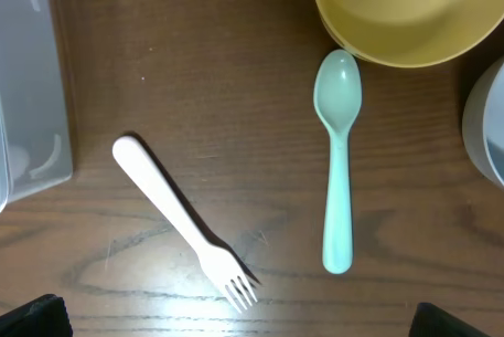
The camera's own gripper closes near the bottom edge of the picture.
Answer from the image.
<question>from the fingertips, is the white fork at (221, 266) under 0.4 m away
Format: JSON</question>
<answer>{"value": true}</answer>
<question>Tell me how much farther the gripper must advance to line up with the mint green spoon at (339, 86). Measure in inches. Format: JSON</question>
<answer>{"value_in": 7.3}</answer>
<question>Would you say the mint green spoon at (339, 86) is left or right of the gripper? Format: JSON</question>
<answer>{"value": "right"}</answer>
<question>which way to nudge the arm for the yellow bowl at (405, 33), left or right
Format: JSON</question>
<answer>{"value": "right"}</answer>
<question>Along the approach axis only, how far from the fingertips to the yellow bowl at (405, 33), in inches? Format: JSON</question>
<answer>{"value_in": 7.7}</answer>
